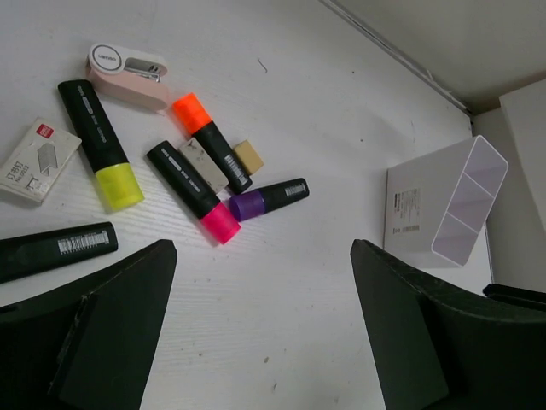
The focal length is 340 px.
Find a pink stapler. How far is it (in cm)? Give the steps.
Position in the image: (128, 76)
Endpoints: (122, 101), (137, 50)
Apparent span = sqrt((137 - 122)^2 + (101 - 50)^2) = 53 px
Actual span ≈ 4.3 cm
Distance from the camera = focal length * actual span / apparent span = 340 * 4.3 / 53 = 27.6 cm
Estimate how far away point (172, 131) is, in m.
0.309
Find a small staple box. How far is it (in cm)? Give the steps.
Position in the image: (36, 160)
Endpoints: (15, 194), (57, 128)
Apparent span = sqrt((57 - 15)^2 + (194 - 128)^2) = 78 px
Actual span ≈ 5.5 cm
Distance from the camera = focal length * actual span / apparent span = 340 * 5.5 / 78 = 24.0 cm
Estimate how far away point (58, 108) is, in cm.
25.4
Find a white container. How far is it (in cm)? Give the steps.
Position in the image: (410, 210)
Endpoints: (387, 174), (486, 218)
Apparent span = sqrt((486 - 387)^2 + (218 - 174)^2) = 108 px
Actual span ≈ 15.0 cm
Distance from the camera = focal length * actual span / apparent span = 340 * 15.0 / 108 = 47.2 cm
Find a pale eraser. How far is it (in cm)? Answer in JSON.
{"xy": [203, 164], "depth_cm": 30.9}
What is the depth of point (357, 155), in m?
0.477
